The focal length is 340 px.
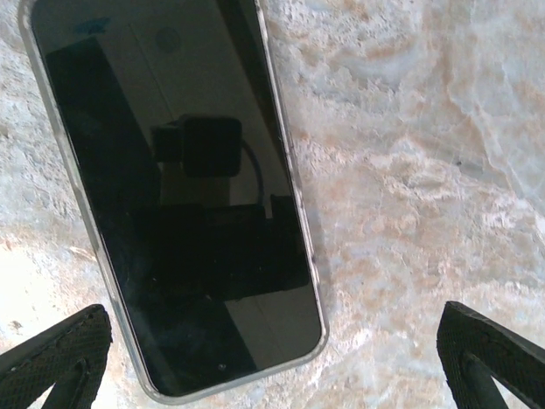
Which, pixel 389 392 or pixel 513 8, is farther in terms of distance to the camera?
pixel 389 392

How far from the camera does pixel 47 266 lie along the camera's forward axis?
0.124 metres

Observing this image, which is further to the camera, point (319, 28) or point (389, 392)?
point (389, 392)

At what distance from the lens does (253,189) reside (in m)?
0.130

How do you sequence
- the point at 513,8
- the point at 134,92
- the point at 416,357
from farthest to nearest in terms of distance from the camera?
the point at 416,357 > the point at 513,8 > the point at 134,92

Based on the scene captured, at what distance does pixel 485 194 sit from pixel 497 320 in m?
0.067

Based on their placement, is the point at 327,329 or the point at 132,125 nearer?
the point at 132,125

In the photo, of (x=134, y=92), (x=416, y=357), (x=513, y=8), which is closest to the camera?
(x=134, y=92)

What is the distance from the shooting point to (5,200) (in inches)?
4.61

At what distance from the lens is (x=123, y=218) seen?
122 millimetres

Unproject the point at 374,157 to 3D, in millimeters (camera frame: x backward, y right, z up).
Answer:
(-143, 42, 19)

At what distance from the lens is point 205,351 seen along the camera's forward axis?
0.138 m

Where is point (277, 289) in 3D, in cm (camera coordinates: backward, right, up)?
(-14.0, 0.2, -3.5)

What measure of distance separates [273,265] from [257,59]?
0.078 metres

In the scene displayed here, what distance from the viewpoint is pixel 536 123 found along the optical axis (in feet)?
0.512

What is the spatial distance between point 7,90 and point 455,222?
183 millimetres

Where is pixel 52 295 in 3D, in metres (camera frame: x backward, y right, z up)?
(-0.126, -0.082, -0.034)

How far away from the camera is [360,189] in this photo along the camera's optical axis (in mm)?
144

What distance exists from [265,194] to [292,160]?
0.017 metres

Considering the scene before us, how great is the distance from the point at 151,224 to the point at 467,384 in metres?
0.107

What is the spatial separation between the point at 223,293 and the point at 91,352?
0.185 ft

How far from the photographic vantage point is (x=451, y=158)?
0.493ft

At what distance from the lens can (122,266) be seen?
0.412 ft
